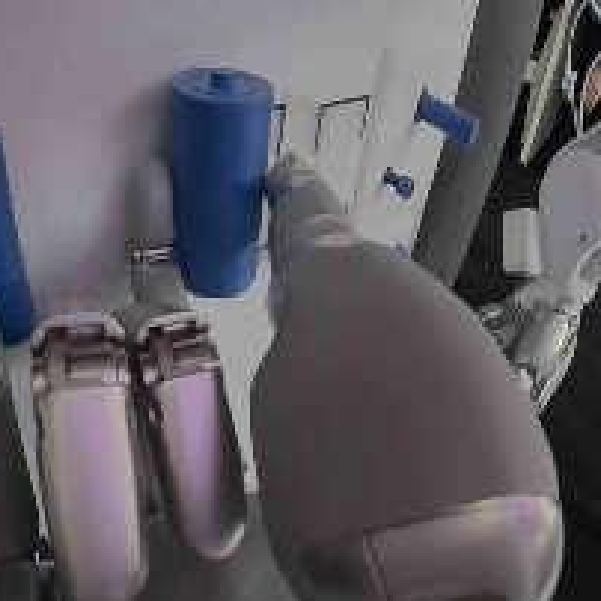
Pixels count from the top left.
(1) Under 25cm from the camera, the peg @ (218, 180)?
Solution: yes
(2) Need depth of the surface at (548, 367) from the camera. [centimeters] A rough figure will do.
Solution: 35
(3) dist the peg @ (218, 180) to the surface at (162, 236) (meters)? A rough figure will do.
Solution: 0.03
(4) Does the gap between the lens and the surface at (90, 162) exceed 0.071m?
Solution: yes
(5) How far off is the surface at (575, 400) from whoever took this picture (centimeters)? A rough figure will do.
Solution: 116
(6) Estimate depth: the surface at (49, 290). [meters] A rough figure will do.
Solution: 0.11
